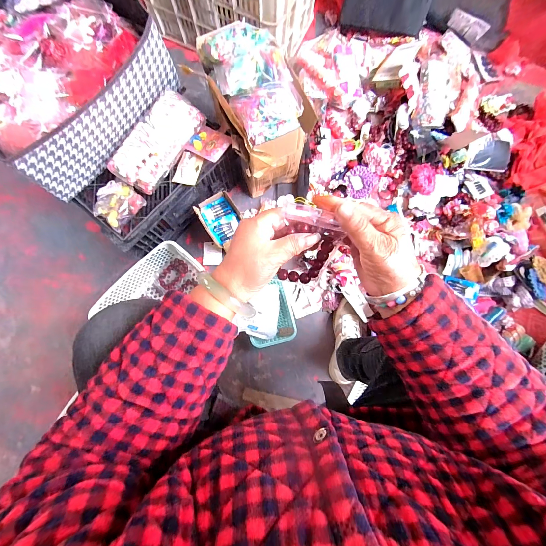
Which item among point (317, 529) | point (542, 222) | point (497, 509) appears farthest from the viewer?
point (542, 222)

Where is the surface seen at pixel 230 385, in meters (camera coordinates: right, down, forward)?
(-0.117, 0.309, 0.717)

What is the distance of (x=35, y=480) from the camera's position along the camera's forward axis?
198 millimetres

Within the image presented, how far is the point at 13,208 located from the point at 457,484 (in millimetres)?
1144

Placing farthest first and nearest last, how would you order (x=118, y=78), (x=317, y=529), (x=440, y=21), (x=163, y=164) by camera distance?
(x=440, y=21)
(x=163, y=164)
(x=118, y=78)
(x=317, y=529)

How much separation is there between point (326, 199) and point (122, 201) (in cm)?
51.1

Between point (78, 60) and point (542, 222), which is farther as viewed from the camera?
point (542, 222)

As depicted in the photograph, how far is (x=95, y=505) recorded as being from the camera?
17.7 cm

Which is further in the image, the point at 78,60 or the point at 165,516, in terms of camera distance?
the point at 78,60

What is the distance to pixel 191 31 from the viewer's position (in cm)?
85.7

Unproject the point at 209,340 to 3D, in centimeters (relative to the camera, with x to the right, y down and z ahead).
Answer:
(-6.2, 6.5, 25.2)

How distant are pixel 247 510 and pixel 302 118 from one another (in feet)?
2.237

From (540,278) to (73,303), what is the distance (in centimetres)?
139.0

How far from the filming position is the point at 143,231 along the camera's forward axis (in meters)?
0.624

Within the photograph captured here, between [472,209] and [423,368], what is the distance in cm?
70.7

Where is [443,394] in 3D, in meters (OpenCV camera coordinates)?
(0.164, 0.117, 0.251)

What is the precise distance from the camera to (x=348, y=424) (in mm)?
259

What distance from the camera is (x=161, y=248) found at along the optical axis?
720 millimetres

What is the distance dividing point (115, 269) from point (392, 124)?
946 mm

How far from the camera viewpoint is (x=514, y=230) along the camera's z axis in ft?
2.608

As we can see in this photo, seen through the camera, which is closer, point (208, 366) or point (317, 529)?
point (317, 529)

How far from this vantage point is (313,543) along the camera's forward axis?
14.5 centimetres

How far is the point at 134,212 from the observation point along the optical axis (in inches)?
23.24
